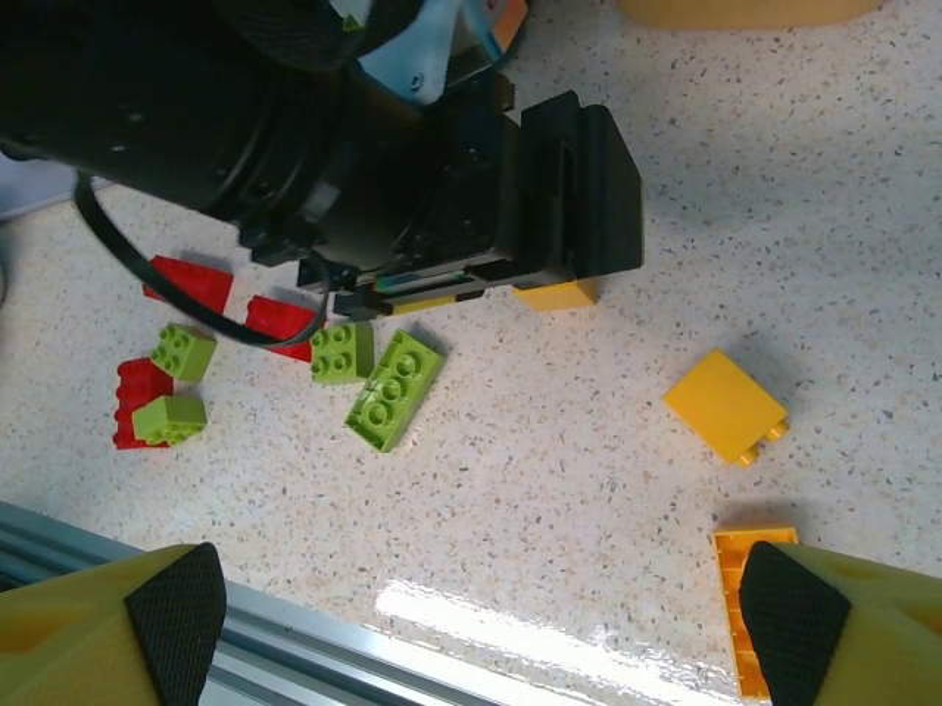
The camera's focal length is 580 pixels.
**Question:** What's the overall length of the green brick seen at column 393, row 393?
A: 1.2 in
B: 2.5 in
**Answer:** B

